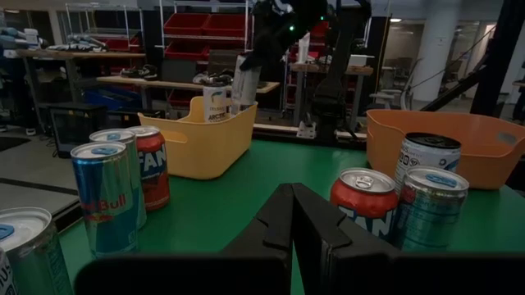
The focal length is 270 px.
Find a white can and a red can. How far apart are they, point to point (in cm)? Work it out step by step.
White can: pixel (216, 111), depth ≈ 61.1 cm
Red can: pixel (363, 196), depth ≈ 25.1 cm
Gap in the image plane ≈ 24.4 cm
Depth gap = 61.1 − 25.1 = 36.0 cm
Total distance = √(gap in the image plane² + depth gap²) = √(24.4² + 36.0²) = 43.5 cm
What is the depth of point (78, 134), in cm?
257.7
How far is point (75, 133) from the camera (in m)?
2.581
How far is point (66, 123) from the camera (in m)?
2.565
